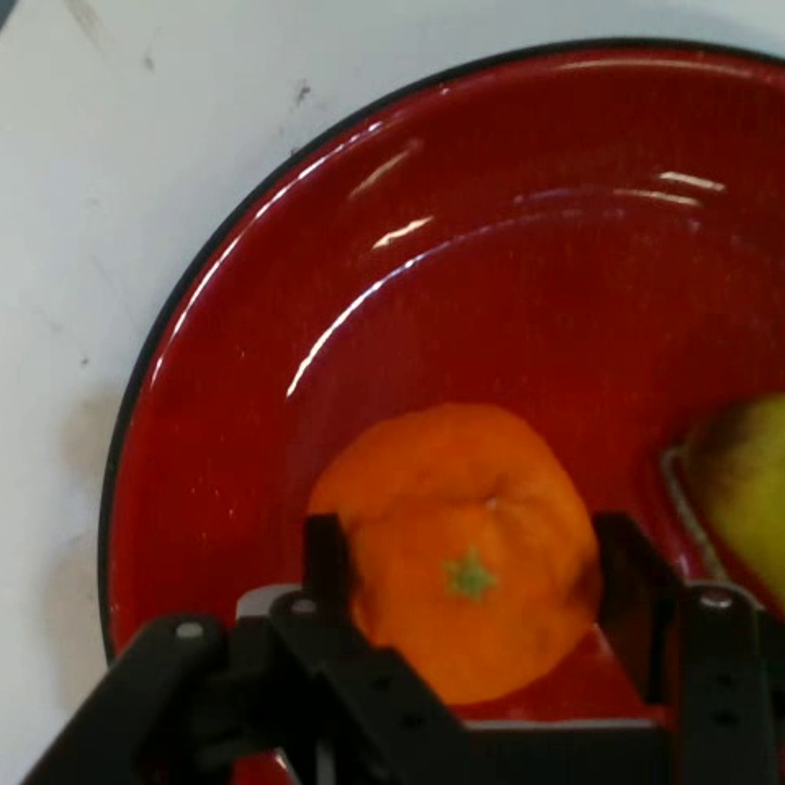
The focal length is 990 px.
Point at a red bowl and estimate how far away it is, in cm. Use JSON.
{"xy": [556, 233], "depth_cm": 26.7}
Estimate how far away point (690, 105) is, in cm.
24.8
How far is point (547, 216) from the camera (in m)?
0.27
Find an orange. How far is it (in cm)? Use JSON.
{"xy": [462, 514], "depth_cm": 17.1}
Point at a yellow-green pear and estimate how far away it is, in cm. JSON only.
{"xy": [746, 458], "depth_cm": 22.7}
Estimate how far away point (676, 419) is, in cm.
25.8
